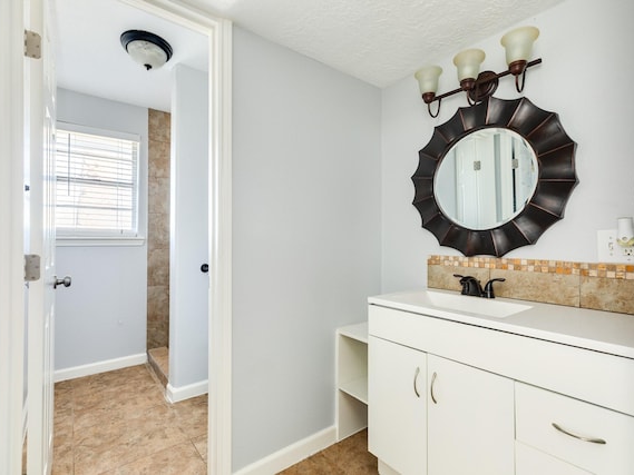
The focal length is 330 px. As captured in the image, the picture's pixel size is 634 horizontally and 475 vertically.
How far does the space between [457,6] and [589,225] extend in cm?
111

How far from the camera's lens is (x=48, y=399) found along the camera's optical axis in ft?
4.88

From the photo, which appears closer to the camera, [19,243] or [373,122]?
[19,243]

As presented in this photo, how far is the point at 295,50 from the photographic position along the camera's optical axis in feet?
6.00

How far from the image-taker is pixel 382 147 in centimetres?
224

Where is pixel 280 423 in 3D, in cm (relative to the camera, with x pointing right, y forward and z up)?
(-19, 176, -97)

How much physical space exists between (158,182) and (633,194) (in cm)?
335

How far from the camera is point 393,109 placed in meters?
2.17

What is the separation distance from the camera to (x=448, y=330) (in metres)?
1.30

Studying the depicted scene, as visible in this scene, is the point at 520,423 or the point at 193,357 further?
the point at 193,357

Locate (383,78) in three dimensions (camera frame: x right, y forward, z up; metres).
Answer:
(0.42, 2.11, 1.01)

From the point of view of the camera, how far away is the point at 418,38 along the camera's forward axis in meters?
1.69

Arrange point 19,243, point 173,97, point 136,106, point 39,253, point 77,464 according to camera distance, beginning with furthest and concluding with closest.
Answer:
point 136,106 → point 173,97 → point 77,464 → point 39,253 → point 19,243

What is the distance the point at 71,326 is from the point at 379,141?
2827 mm

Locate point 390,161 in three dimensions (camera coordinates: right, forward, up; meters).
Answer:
(0.49, 2.19, 0.50)

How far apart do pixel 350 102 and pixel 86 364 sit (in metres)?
2.93

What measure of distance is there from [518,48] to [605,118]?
0.46 m

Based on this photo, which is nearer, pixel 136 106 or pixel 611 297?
pixel 611 297

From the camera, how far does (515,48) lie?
1453 millimetres

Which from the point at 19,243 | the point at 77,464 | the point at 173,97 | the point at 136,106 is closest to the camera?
the point at 19,243

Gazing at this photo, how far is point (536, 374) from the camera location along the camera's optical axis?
1042 mm

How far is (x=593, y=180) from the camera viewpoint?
4.47 ft

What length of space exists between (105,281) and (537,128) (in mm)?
3280
